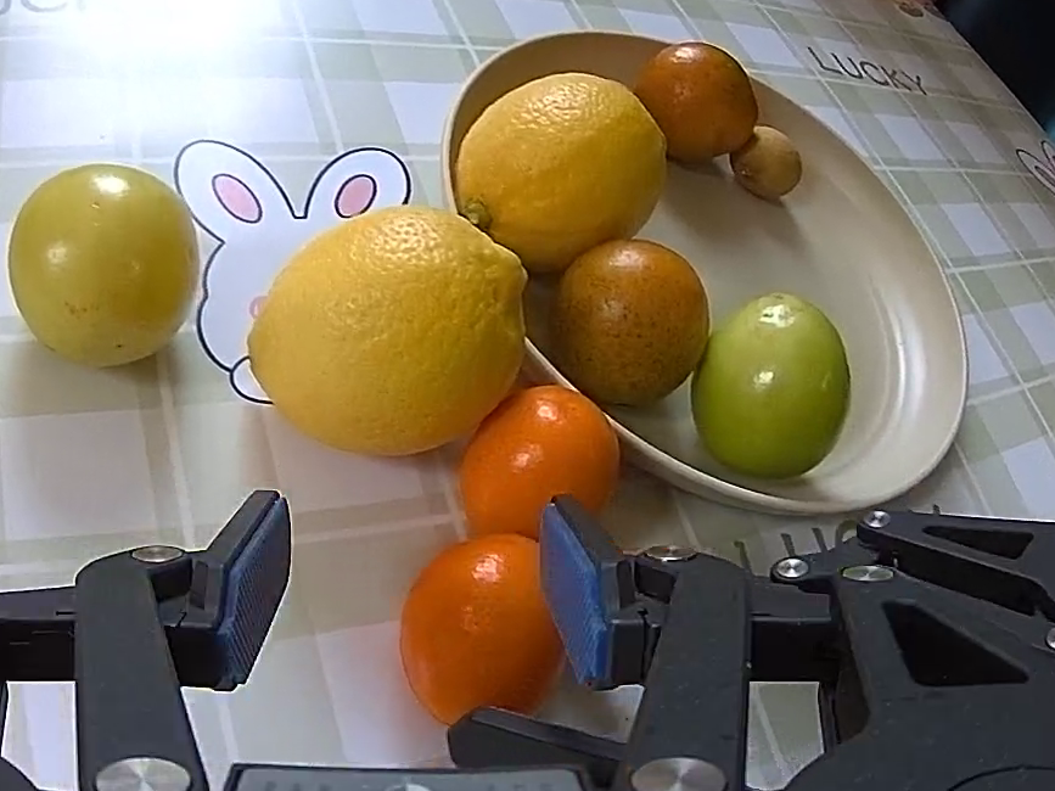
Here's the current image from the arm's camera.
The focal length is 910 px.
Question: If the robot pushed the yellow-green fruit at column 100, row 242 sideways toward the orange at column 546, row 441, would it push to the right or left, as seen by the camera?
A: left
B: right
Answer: B

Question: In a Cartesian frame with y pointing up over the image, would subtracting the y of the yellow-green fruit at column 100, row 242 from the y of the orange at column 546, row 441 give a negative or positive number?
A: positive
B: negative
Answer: B

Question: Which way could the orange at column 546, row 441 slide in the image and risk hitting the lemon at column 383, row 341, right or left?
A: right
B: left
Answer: B

